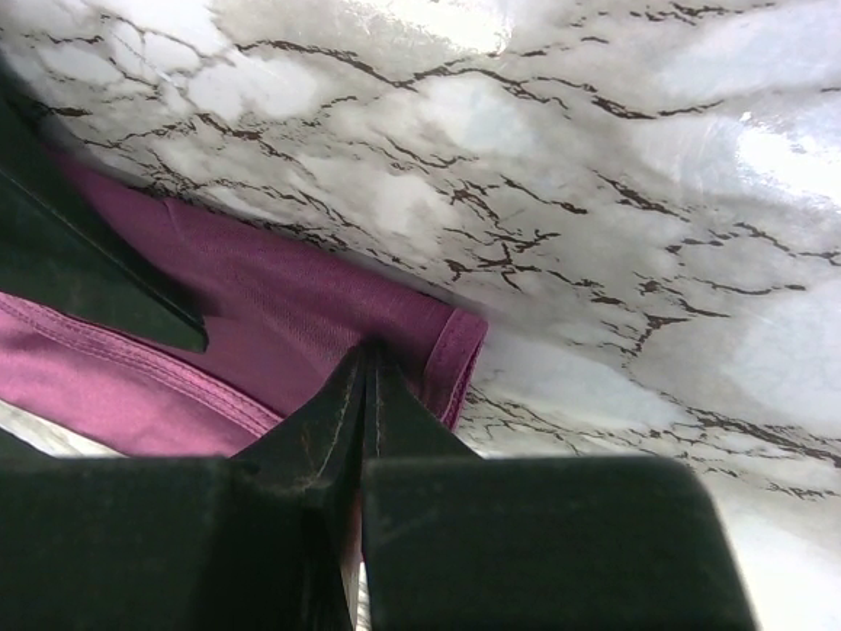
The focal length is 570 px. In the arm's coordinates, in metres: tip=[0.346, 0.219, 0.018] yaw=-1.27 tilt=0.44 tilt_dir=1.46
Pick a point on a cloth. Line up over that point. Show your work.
Cloth: at (288, 307)
Going straight down, the gripper lands at: (377, 349)
Error right in the picture ≈ -0.022 m
Error up in the picture ≈ 0.012 m
Picture right, in the arm's axes = (cos(yaw), sin(yaw)) = (cos(-1.27), sin(-1.27)) = (0.296, -0.955)
Picture up, in the arm's axes = (-sin(yaw), cos(yaw)) = (0.955, 0.296)
Move = error right × picture right + error up × picture up = -0.022 × (0.296, -0.955) + 0.012 × (0.955, 0.296) = (0.005, 0.025) m
Target = tip + move = (0.346, 0.219) + (0.005, 0.025) = (0.351, 0.244) m
Distance to move = √(0.005² + 0.025²) = 0.025 m
Lined up before moving (within 0.02 m)? 0.025 ≥ 0.02, so no
